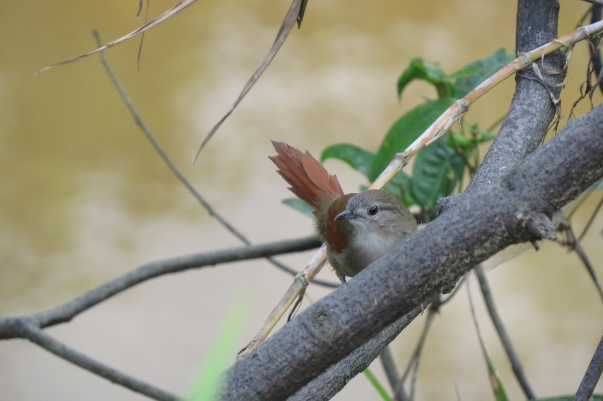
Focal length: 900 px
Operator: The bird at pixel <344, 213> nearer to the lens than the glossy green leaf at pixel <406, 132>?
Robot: yep
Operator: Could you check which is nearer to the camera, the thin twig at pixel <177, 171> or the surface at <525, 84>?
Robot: the surface at <525, 84>
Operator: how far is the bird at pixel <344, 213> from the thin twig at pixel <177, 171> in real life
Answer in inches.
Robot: 8.3 in
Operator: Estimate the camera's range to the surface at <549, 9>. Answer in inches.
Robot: 19.2 in
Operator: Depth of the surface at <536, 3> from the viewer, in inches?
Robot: 19.2 in
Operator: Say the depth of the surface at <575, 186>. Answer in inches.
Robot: 12.9 in
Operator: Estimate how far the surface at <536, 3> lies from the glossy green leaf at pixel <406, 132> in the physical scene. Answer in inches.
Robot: 6.4 in
